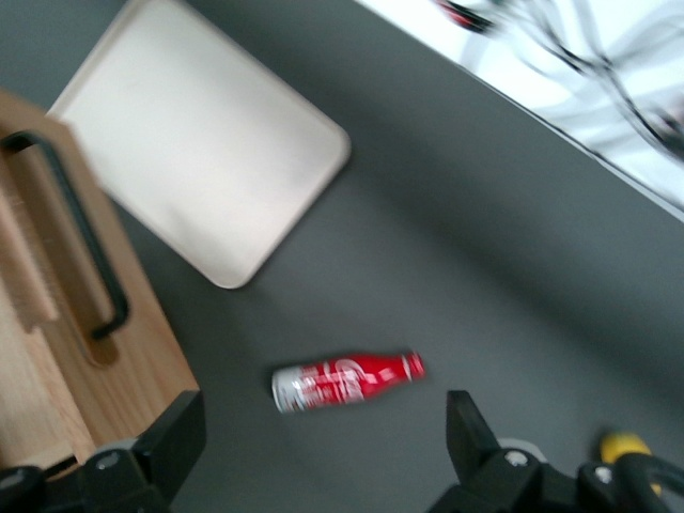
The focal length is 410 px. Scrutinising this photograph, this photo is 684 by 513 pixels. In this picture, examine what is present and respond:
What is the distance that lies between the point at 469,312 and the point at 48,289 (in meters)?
0.452

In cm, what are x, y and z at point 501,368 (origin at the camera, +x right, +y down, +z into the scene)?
(20.2, 14.5, 53.5)

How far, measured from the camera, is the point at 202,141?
1.898ft

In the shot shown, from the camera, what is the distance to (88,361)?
0.290 meters

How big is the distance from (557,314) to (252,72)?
0.524 meters

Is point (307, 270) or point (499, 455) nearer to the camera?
point (499, 455)

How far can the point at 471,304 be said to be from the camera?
0.540m

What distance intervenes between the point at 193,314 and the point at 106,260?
0.897 feet

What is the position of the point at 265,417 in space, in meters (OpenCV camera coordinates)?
(-0.112, 0.221, 0.567)

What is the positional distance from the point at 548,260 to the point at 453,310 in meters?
0.138

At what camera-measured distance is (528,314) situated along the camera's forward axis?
53.2 cm

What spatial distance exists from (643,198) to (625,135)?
0.275ft

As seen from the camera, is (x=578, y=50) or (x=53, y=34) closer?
(x=578, y=50)

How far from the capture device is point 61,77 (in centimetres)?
60.2

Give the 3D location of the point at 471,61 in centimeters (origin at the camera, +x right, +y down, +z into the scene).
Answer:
(16.5, -25.9, 54.2)

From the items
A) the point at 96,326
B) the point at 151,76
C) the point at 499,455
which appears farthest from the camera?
the point at 151,76

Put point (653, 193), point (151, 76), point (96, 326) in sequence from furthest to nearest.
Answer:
point (151, 76)
point (653, 193)
point (96, 326)

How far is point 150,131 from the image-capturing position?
587 mm

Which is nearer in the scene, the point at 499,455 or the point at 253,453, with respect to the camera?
the point at 499,455

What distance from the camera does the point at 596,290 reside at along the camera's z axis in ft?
1.719

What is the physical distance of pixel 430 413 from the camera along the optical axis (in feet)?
1.784

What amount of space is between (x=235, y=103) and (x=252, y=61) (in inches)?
2.47

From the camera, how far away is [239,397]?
1.872 ft
